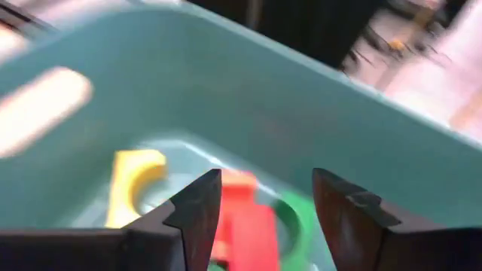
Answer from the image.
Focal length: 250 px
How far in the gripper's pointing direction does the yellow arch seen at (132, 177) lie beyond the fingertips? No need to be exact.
Roughly 6 centimeters.
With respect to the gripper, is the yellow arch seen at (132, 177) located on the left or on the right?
left
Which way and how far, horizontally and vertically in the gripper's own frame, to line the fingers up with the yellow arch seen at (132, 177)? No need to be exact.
9 centimeters to the left and 4 centimeters down.
